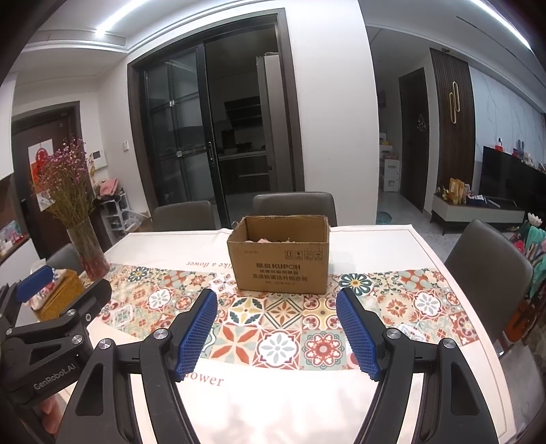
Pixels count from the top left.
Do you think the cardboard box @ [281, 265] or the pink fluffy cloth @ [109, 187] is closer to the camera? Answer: the cardboard box
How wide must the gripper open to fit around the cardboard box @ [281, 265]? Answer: 227 mm
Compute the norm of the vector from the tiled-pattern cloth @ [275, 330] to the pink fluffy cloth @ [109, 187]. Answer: 2223 mm
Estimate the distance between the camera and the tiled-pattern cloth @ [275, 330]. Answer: 418 mm
